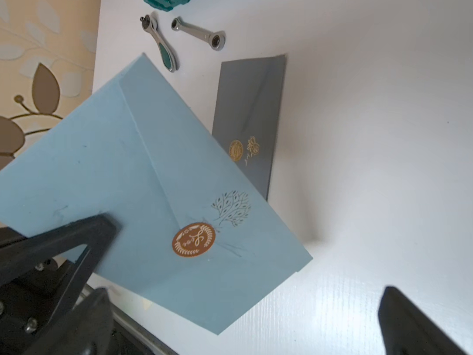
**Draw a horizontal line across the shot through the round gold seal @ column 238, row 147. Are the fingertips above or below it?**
below

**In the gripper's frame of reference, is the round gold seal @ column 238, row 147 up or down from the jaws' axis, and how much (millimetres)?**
84 mm down

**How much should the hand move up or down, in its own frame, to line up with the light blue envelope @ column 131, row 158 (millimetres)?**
6 mm up

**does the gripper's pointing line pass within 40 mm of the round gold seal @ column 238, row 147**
no

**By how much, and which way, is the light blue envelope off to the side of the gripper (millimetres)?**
63 mm to the left

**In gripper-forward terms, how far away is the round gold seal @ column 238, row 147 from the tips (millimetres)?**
approx. 262 mm

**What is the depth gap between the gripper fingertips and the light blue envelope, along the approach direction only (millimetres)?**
approx. 80 mm

